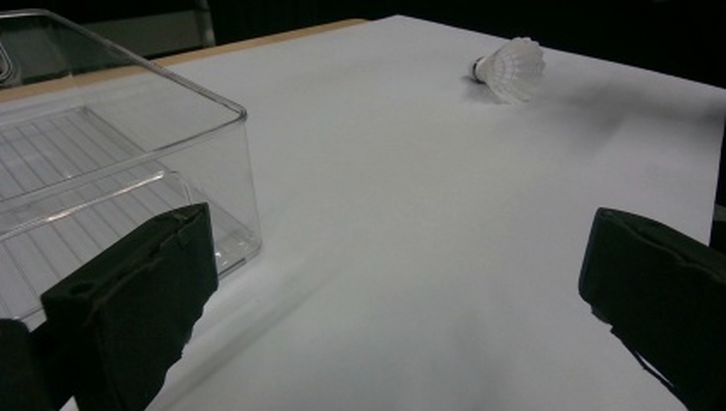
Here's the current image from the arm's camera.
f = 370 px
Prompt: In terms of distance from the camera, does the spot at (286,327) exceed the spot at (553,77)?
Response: no

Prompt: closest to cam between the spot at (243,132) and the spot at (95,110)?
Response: the spot at (243,132)

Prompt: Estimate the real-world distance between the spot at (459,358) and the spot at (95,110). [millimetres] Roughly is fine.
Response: approx. 328mm

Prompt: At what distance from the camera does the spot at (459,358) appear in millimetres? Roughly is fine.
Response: approx. 160mm

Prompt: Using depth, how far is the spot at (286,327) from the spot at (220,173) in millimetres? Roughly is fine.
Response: approx. 74mm

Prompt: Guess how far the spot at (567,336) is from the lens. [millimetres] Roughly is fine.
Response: approx. 171mm

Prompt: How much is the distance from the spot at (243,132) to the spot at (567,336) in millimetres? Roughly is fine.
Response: approx. 172mm

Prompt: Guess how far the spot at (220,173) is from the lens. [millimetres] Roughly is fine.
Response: approx. 156mm

